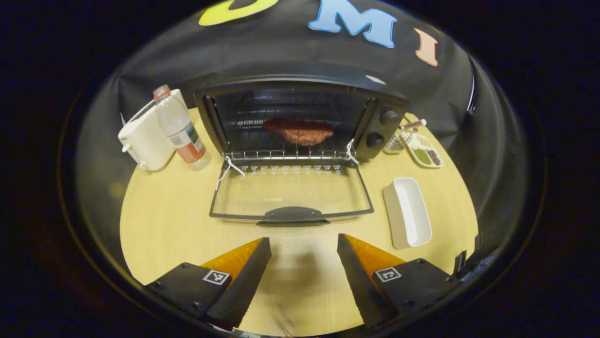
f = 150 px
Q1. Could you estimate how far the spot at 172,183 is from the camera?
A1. 0.262 meters

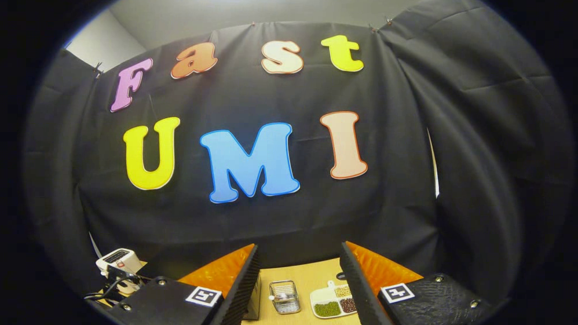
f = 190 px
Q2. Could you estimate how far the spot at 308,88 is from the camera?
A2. 0.743 meters

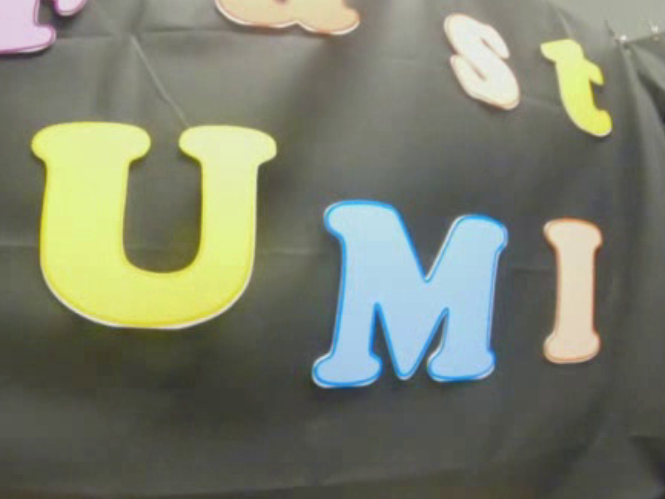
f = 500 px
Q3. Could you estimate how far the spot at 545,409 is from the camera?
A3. 0.904 meters

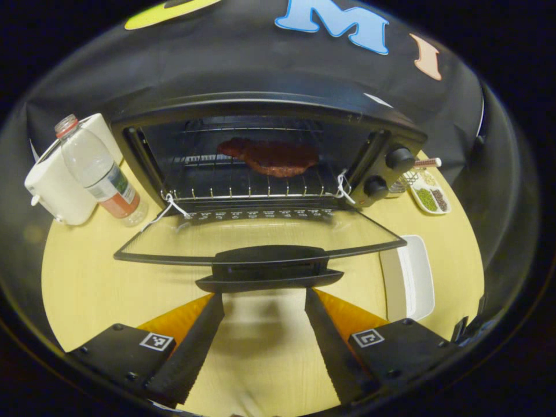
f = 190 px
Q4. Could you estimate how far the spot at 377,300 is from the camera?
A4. 0.209 meters

